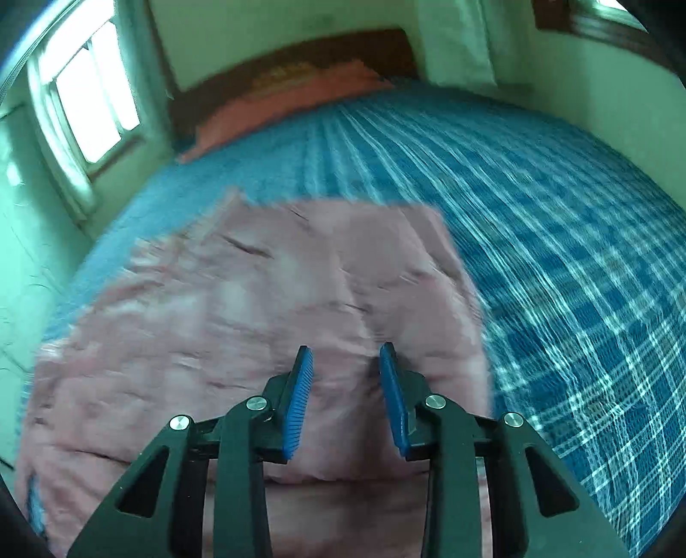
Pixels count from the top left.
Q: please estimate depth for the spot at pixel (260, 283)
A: around 18.5cm
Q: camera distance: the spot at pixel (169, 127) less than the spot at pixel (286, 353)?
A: no
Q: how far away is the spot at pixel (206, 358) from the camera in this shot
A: around 14.8cm
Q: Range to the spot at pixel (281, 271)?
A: around 18.8cm
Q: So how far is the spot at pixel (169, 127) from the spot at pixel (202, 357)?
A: around 164.8cm
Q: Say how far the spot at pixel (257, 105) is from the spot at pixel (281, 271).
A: around 107.1cm
